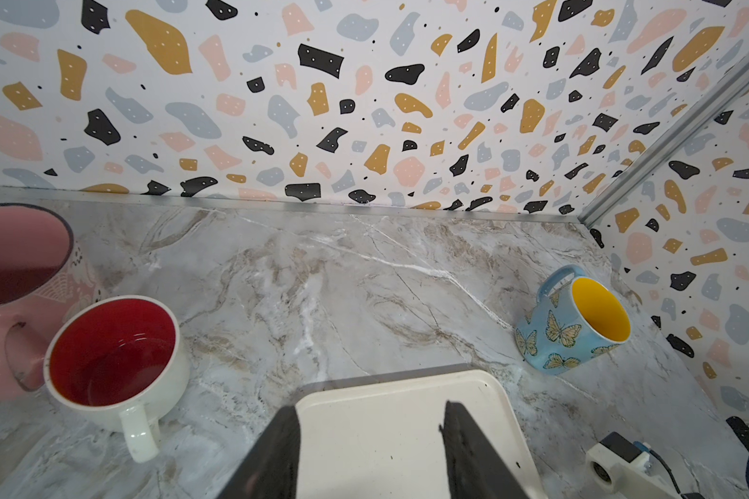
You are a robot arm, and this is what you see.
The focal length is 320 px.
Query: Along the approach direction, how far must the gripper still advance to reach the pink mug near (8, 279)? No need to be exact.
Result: 16 centimetres.
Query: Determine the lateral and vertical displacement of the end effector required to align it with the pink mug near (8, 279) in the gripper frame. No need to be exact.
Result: Left: 31 centimetres and down: 6 centimetres.
